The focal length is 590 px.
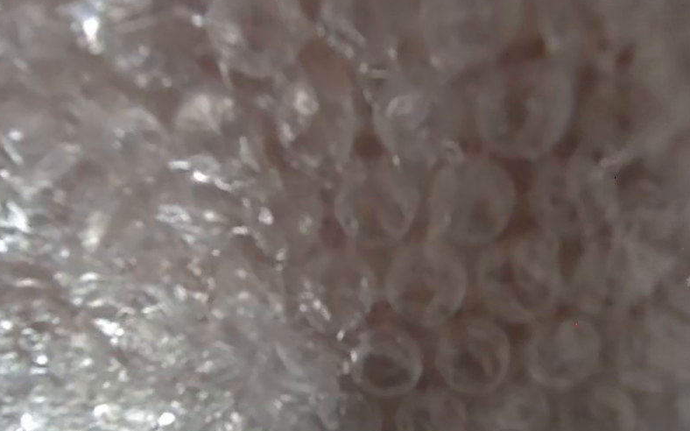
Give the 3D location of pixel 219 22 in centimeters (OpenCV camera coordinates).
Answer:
(-1.4, -2.0, 6.6)

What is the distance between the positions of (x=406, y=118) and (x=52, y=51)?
4.1 centimetres

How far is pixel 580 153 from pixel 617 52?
0.035 feet

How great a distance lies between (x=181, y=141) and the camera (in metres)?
0.071

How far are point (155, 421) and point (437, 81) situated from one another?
6.1 centimetres

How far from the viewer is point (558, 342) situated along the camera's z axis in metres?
0.074

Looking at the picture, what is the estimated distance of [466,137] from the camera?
68 mm

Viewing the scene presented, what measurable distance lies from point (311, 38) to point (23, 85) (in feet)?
0.115

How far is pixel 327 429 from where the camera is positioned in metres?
0.083

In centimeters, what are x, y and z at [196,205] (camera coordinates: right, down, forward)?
(-1.8, -0.1, 7.4)

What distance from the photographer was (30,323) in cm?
8.3

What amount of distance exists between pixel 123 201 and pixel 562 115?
2.11 inches

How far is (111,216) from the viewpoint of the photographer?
0.076m

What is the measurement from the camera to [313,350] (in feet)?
0.256

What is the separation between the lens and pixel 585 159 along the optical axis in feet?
0.221

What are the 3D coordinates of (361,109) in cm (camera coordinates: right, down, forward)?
(0.2, -1.1, 6.8)

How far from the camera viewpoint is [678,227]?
0.069 meters
